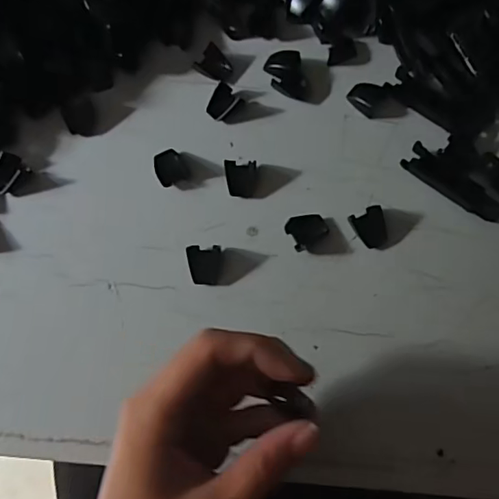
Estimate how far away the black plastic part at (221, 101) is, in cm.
33.5
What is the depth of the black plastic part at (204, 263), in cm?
30.3
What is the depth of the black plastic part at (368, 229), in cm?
30.8
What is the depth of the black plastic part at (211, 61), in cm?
34.3
